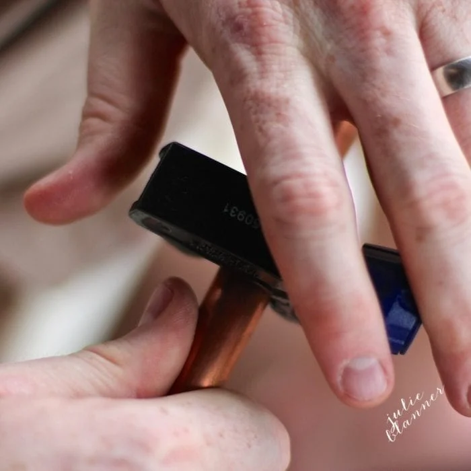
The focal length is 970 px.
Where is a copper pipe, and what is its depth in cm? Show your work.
Location: (231, 315)
Opposite edges: (177, 392), (346, 124)
Apparent size = √((346 - 177)² + (392 - 124)²) = 317 px
Physical size ≈ 8.5 cm
Distance = focal length × physical size / apparent size = 970 × 8.5 / 317 = 26.0 cm
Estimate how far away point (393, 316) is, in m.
0.235
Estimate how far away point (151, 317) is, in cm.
25.8
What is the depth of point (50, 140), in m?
0.319
